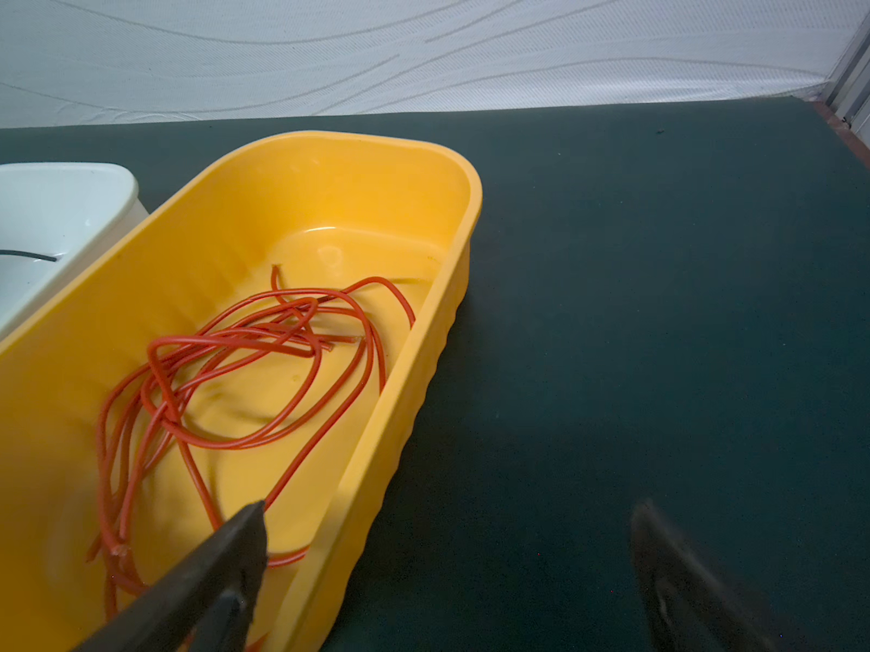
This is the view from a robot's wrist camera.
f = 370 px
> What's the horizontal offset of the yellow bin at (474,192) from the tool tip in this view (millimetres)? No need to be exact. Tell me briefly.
From here, 14 millimeters to the right.
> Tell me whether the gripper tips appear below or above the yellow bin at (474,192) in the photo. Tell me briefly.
In the photo, the gripper tips are below the yellow bin at (474,192).
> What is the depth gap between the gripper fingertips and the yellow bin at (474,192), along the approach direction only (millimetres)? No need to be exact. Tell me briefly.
Roughly 116 millimeters ahead of the tips.
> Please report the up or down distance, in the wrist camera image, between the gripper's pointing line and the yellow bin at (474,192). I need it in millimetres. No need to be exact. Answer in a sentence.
Offset is 58 millimeters up.
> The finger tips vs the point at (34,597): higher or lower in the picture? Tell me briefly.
In the picture, the finger tips appear higher than the point at (34,597).
